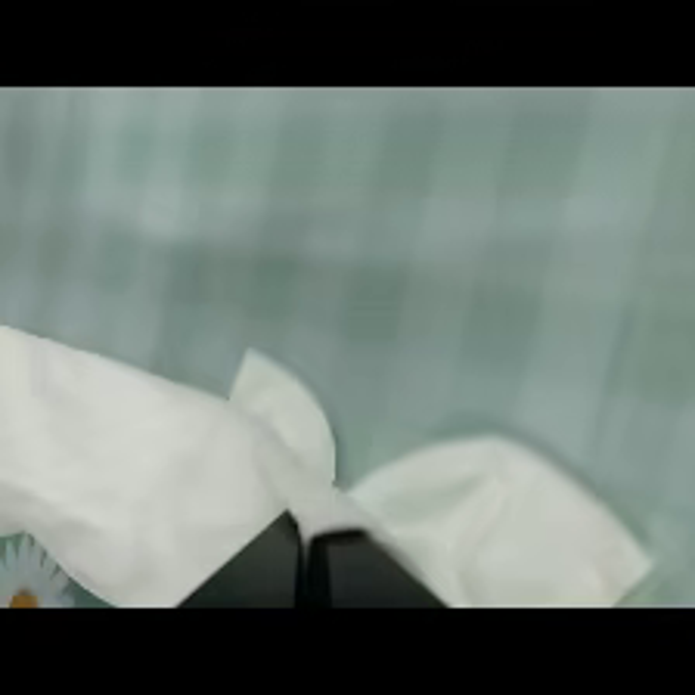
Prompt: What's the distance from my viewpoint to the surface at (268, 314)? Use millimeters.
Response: 470 mm

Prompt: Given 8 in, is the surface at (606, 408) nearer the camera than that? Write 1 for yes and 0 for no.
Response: 0

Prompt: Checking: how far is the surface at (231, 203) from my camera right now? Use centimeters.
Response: 48.9 cm

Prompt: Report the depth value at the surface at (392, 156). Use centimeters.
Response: 41.5 cm

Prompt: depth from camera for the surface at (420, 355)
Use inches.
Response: 16.1 in

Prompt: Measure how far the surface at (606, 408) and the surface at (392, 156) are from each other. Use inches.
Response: 7.3 in

